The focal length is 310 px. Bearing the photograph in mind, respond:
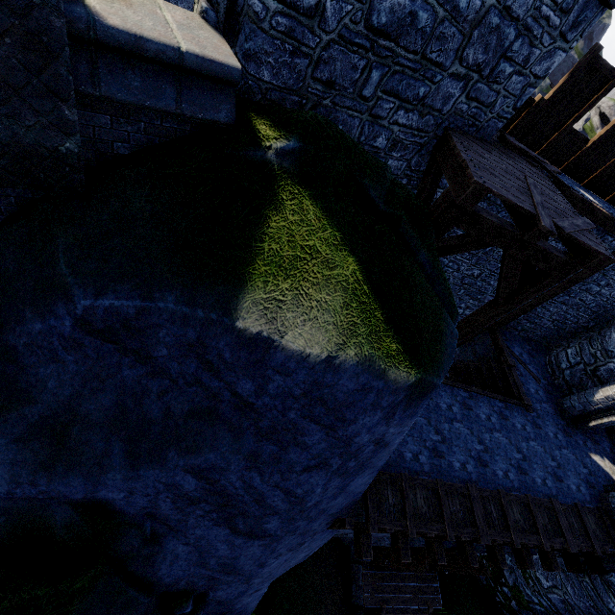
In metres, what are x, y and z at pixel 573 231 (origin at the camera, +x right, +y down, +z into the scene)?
(3.90, -1.12, 4.51)

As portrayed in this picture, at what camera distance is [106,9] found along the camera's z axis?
2.36 metres

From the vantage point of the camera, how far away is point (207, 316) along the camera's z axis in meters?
3.11

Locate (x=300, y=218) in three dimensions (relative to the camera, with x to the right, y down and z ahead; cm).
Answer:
(-8, -95, 327)

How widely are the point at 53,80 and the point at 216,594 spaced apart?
26.6 ft

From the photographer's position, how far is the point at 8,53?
1802 mm

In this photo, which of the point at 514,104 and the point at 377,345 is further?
the point at 514,104

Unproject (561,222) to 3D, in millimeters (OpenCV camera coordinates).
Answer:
(3700, -1238, 4477)

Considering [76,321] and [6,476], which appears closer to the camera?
[76,321]

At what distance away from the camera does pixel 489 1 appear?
352 cm

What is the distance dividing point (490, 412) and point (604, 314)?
657cm

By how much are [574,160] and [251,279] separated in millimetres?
9722

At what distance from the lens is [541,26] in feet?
13.4

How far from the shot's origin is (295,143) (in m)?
3.19

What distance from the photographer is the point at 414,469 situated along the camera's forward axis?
7.10 m

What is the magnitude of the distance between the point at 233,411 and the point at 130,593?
3.77 meters

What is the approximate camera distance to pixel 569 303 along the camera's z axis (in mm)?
11023

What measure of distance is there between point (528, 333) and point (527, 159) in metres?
8.78

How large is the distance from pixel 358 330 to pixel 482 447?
7.51 m

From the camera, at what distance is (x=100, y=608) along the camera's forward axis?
4.33m

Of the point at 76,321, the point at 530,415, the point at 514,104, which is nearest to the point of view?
the point at 76,321

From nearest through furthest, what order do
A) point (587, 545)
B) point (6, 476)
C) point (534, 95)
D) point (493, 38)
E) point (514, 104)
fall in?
point (6, 476)
point (493, 38)
point (514, 104)
point (587, 545)
point (534, 95)

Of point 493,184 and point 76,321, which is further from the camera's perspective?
point 493,184
